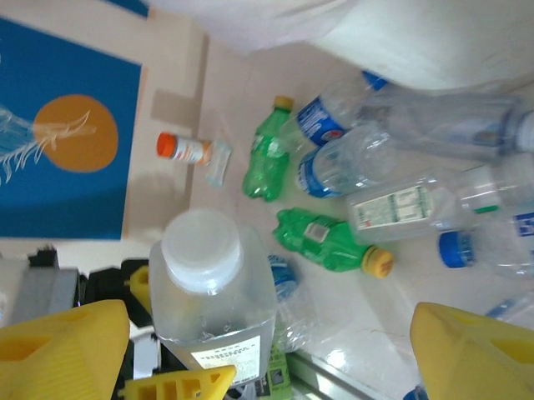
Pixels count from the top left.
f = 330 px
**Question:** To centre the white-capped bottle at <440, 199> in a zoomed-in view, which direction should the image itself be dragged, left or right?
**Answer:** left

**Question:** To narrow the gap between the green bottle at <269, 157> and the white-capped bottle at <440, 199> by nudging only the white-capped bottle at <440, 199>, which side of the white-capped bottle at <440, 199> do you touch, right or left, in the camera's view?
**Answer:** right

